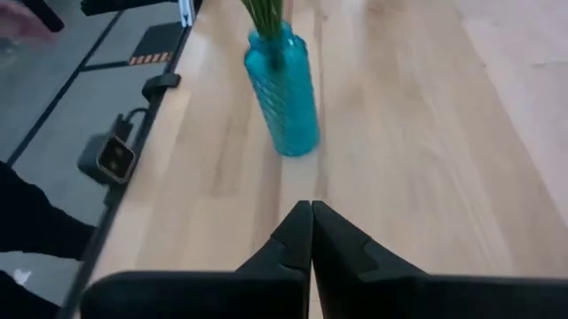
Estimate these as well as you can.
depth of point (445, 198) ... 25.5 centimetres.
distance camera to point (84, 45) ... 238.3 centimetres.
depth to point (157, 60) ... 202.9 centimetres.
